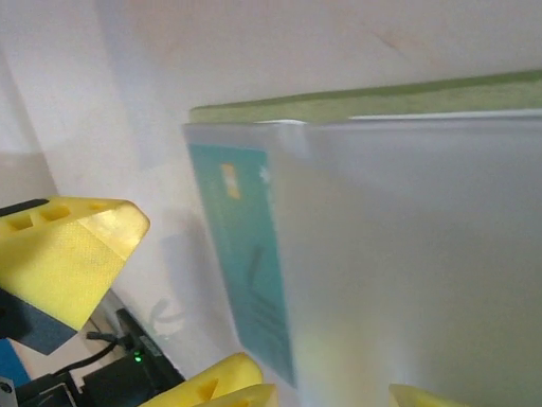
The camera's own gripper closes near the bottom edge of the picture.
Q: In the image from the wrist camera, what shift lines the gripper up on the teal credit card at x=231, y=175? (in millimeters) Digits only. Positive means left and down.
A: [34, -33]
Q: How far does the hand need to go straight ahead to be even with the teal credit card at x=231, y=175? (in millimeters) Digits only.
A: 67
